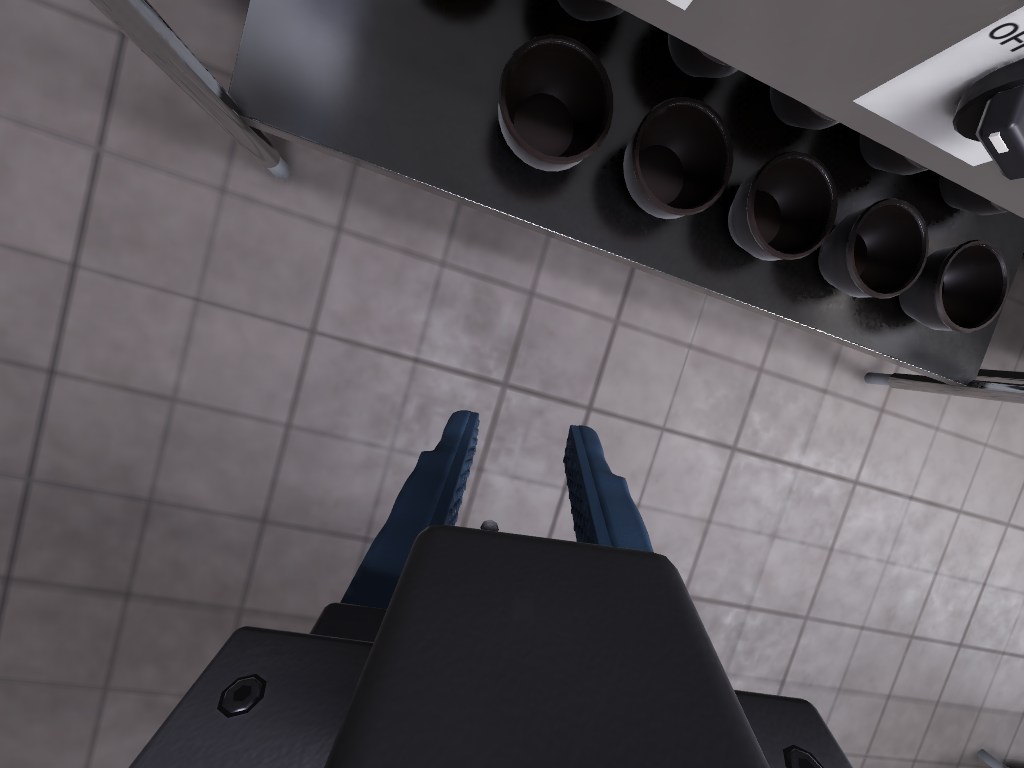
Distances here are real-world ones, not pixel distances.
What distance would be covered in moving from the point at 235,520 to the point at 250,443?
0.529 feet

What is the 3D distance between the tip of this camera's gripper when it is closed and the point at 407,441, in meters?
0.727

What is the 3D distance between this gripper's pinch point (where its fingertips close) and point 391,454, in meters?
0.739

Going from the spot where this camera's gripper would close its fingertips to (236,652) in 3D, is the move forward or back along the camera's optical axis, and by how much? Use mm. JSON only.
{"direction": "back", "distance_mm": 115}

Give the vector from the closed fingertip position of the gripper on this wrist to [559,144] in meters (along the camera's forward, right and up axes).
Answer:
(0.454, 0.069, 0.390)

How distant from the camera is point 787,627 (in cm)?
110.7

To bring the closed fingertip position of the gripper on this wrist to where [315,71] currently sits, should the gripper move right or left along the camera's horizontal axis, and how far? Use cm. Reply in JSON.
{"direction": "left", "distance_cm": 27.5}

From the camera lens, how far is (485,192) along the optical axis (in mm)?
617

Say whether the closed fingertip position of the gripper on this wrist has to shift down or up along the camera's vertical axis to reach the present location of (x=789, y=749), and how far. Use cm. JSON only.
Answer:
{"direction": "down", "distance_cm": 2.3}

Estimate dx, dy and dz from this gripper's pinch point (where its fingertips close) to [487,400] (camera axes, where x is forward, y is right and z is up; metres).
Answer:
(0.705, -0.057, -0.014)

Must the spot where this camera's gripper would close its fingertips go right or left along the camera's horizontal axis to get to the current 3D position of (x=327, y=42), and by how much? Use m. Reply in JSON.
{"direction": "left", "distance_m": 0.258}

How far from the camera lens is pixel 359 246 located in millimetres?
787

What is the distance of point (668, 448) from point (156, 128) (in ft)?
3.909

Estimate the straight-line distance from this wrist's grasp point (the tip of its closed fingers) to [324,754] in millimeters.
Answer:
127

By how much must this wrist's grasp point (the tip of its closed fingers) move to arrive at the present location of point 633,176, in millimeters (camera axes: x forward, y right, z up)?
(422, 173, 324)

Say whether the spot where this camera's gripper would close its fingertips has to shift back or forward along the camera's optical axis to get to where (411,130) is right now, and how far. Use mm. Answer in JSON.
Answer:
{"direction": "forward", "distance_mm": 420}

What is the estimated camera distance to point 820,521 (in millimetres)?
1082

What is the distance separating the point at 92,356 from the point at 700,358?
122.3 cm

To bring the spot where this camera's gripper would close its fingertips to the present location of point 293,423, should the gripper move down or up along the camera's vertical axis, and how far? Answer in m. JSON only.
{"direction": "down", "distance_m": 0.057}

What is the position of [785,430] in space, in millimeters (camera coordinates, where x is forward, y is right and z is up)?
(1024, 694, -118)
